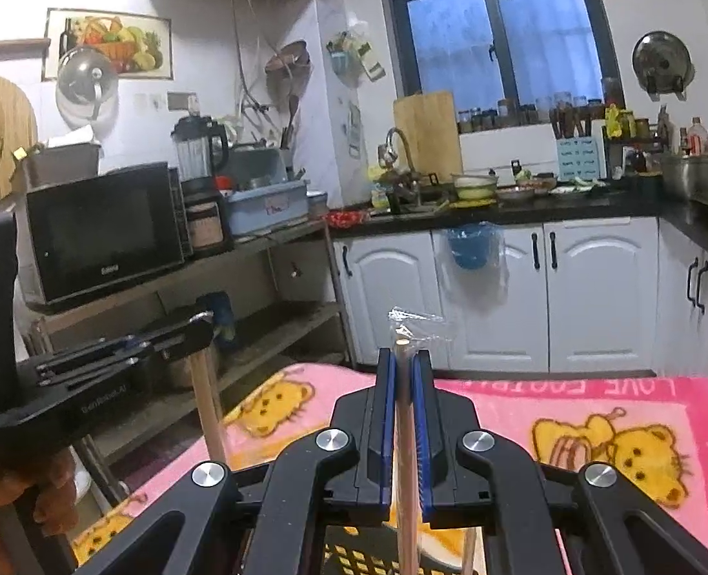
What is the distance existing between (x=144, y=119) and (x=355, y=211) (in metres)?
0.952

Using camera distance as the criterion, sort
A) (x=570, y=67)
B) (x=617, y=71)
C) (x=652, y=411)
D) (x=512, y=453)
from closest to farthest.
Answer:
(x=512, y=453) < (x=652, y=411) < (x=617, y=71) < (x=570, y=67)

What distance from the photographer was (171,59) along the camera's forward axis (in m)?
1.308

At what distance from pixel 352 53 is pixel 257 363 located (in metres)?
1.594

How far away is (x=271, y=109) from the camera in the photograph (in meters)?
1.807

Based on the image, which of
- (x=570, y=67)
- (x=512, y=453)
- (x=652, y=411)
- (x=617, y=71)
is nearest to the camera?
(x=512, y=453)

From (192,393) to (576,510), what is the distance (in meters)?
1.177

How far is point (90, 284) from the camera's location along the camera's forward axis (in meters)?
0.794

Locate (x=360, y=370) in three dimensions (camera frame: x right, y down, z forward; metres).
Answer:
(0.025, 0.372, 1.751)

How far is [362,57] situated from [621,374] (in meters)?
1.974

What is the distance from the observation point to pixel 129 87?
46.27 inches

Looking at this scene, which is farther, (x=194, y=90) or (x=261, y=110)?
(x=261, y=110)

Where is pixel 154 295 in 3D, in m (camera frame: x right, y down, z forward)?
(-0.742, 0.039, 1.339)

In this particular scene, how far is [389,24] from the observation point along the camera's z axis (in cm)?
179.9

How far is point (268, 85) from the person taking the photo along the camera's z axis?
1771mm

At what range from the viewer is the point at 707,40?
963mm

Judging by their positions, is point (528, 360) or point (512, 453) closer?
point (512, 453)

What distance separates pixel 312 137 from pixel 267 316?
0.895 m

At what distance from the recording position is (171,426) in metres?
1.071

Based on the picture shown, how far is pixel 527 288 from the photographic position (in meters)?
1.313

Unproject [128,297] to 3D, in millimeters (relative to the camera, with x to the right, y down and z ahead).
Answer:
(-569, 33, 879)

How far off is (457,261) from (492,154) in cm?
72.4

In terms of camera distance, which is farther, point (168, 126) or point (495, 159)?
point (495, 159)
